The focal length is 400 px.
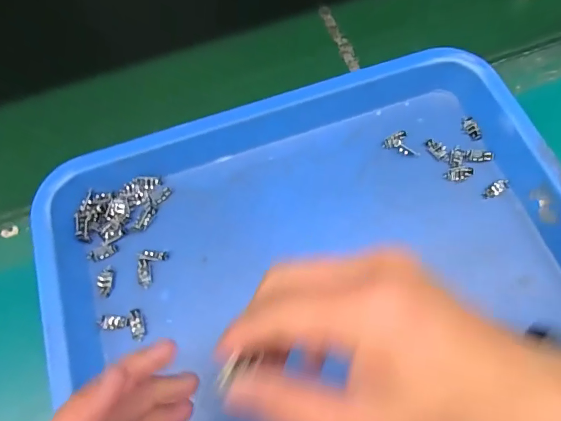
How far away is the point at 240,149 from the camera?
390 mm

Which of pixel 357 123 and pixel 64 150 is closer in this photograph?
pixel 357 123

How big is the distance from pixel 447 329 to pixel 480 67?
31.5 cm

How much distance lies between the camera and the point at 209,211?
36.9 centimetres

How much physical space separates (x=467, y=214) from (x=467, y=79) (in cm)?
13.1

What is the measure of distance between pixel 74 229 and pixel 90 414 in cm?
24.3

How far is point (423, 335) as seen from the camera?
143mm

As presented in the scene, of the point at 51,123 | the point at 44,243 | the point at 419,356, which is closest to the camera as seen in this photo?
the point at 419,356

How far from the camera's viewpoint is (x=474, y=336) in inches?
5.87

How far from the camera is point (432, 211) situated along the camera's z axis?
36.6 cm

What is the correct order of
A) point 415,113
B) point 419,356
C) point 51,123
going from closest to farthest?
point 419,356 < point 415,113 < point 51,123

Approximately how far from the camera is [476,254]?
1.148ft

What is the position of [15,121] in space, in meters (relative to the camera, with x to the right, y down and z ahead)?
(-0.282, -0.095, 0.426)

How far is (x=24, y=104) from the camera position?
0.430m

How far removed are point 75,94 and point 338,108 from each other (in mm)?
298

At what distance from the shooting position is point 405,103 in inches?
16.06

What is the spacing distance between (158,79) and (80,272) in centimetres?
25.3

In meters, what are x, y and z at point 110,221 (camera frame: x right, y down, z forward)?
(-0.154, 0.010, 0.363)

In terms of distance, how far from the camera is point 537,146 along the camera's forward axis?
0.343 metres

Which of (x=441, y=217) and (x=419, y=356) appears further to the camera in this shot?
(x=441, y=217)

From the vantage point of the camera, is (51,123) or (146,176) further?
(51,123)

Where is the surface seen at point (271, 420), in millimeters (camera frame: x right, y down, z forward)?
(-4, 86, 164)

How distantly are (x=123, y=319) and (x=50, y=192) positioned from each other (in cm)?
12.6
